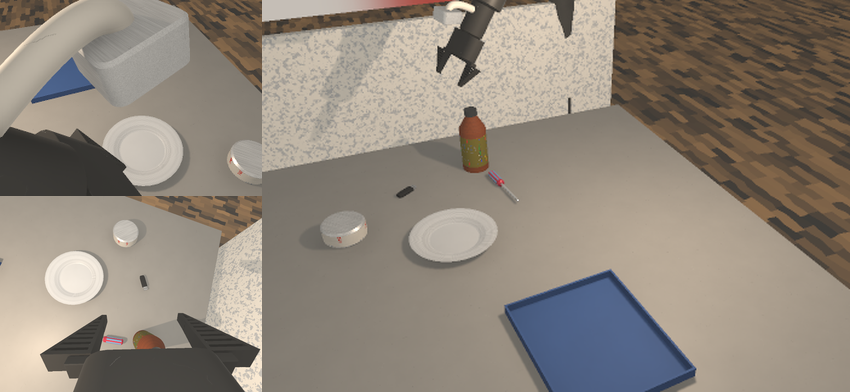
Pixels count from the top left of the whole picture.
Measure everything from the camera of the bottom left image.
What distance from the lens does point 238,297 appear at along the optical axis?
0.38m

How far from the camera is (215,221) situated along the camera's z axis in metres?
1.31

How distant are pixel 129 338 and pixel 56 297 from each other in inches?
9.76

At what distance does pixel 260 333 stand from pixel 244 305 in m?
0.09

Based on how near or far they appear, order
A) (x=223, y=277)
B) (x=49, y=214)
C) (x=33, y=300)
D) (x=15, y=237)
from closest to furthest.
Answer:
(x=33, y=300) < (x=15, y=237) < (x=49, y=214) < (x=223, y=277)

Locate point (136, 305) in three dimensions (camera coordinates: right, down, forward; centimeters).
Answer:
(1.9, 3.6, 37.8)

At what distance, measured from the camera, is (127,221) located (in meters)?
0.39

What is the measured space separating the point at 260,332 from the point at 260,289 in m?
0.12

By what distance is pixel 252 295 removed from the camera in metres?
0.34

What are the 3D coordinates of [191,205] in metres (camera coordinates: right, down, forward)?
(0.675, -0.986, 1.315)

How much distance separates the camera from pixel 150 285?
1.292ft

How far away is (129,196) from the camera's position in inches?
49.74

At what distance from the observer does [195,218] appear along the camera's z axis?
1.29 m

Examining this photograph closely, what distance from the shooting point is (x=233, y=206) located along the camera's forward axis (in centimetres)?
136.8

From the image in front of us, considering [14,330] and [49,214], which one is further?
[49,214]

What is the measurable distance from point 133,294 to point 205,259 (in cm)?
29.7

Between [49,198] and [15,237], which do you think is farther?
[49,198]
